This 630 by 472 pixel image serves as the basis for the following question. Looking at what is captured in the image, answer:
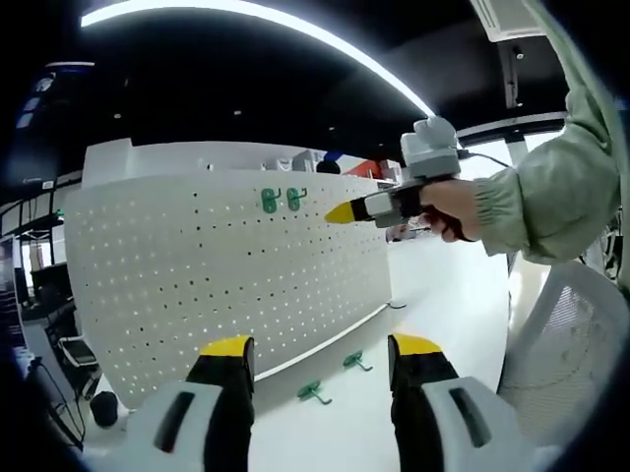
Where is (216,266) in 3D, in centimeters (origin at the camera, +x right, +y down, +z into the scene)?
(-15.6, 4.0, 28.8)

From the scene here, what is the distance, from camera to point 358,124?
319.2 centimetres

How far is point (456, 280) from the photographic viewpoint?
0.617 meters

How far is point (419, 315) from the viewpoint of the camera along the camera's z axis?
460 millimetres

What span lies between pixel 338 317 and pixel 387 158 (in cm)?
510.7

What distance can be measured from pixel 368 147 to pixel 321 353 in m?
4.460

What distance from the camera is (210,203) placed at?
28.5cm

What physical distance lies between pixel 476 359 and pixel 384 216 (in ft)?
0.961

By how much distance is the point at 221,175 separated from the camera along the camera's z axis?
0.976 feet

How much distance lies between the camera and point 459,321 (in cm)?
36.9

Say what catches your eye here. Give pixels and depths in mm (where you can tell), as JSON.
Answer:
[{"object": "white pegboard", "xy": [226, 285], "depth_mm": 296}, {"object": "white mesh chair", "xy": [566, 334]}, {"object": "white table", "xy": [443, 305], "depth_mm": 470}]

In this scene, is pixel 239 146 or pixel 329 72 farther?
pixel 239 146

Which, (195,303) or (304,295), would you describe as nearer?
(195,303)

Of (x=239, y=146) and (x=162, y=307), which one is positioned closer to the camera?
(x=162, y=307)

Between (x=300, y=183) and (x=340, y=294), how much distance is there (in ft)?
0.826

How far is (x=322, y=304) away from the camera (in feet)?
1.365

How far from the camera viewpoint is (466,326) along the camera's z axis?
336mm

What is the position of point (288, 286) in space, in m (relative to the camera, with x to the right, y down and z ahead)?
(-0.054, 0.083, 0.369)
